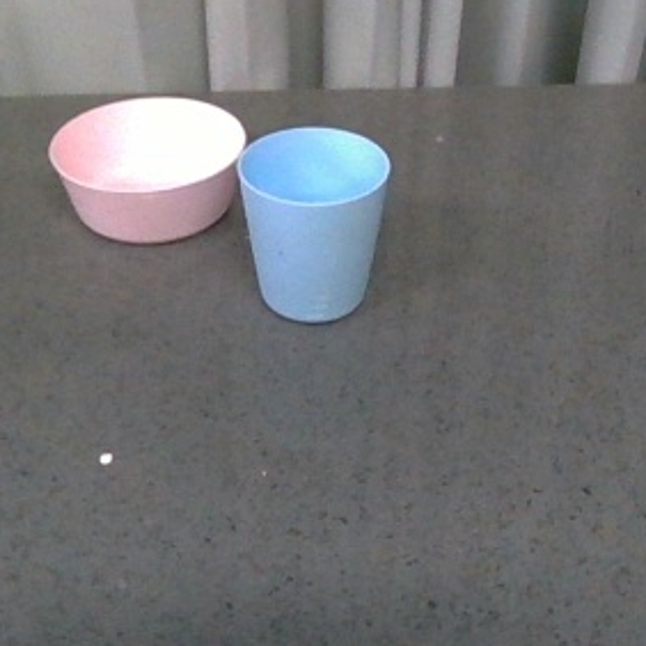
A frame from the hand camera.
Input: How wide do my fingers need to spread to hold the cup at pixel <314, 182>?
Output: 6.6 centimeters
